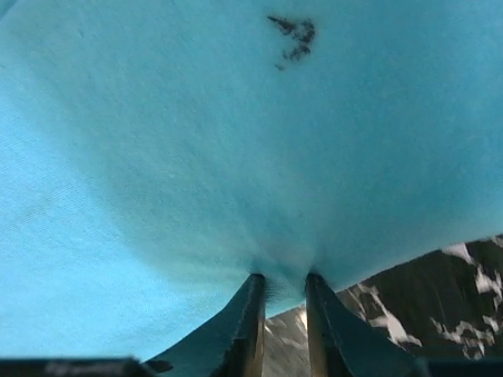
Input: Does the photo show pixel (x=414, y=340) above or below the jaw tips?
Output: Pixel (x=414, y=340) appears below the jaw tips in the photo.
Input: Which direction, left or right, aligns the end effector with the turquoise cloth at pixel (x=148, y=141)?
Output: Looks like left.
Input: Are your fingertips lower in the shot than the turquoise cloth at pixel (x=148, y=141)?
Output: Yes.
